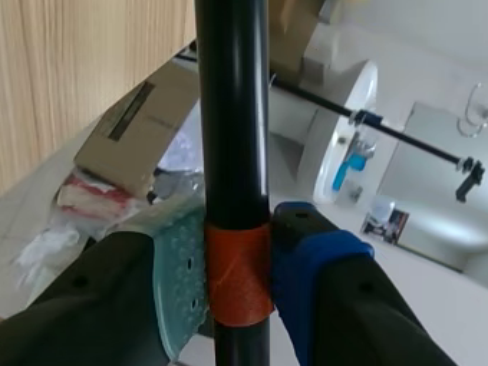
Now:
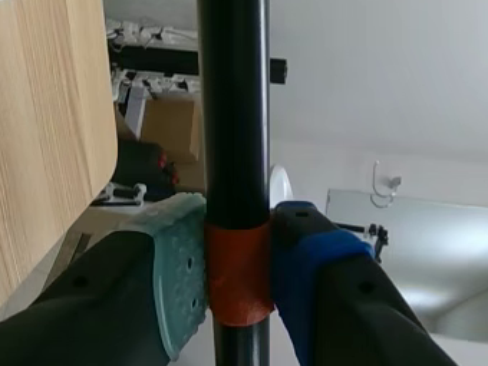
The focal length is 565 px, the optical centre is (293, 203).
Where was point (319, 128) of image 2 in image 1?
[423, 30]
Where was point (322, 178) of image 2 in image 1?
[414, 89]
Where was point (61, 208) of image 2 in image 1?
[136, 52]
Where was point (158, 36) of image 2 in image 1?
out of view
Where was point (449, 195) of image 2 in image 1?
out of view
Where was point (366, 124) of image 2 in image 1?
[479, 38]
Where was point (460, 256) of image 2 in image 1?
out of view
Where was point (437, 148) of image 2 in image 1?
out of view
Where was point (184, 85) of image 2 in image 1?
out of view
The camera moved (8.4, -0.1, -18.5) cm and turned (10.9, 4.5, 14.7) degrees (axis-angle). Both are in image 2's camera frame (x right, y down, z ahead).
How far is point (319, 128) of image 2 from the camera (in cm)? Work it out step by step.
Same point in image 1: (423, 30)
Lens distortion: small
With the camera's turn undone = (423, 30) rotated by (-10.9, -4.5, -14.7) degrees = (341, 123)
Disparity in x = 341 − 319 = 22 px
Pixels from centre = 341 − 293 = 48 px
Depth = (focal length × move right − pixels from centre × move ahead) ÷ disparity = (565 × 8.4 − 48 × (-18.5)) ÷ 22 = (4746 − (-888)) ÷ 22 = 5634 ÷ 22 = 256.1 cm
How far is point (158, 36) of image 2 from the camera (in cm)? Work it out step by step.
Same point in image 1: out of view, so can't triangulate
Estimated depth ≈ 176.6 cm
